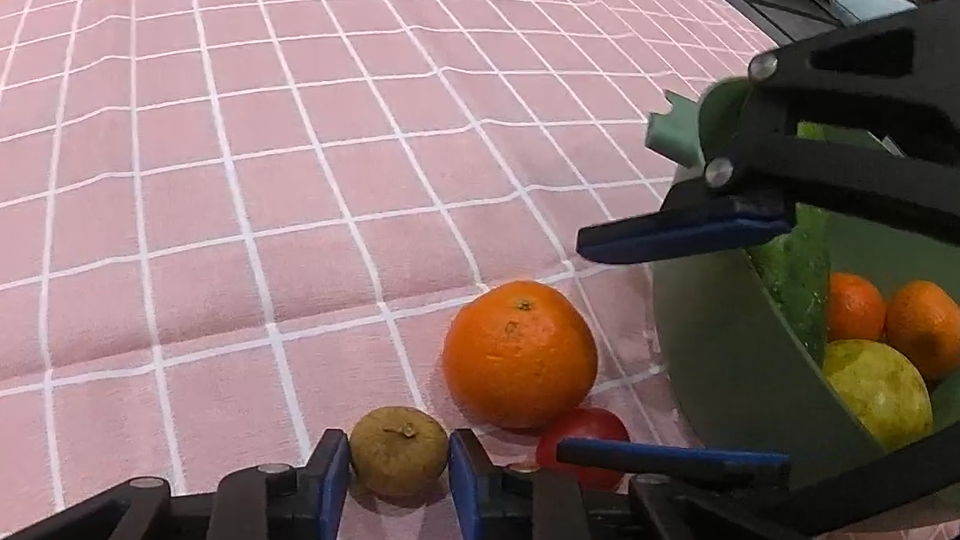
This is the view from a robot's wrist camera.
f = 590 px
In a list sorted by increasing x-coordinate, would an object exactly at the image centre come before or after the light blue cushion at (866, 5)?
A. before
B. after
A
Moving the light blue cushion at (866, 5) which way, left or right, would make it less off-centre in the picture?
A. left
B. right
A
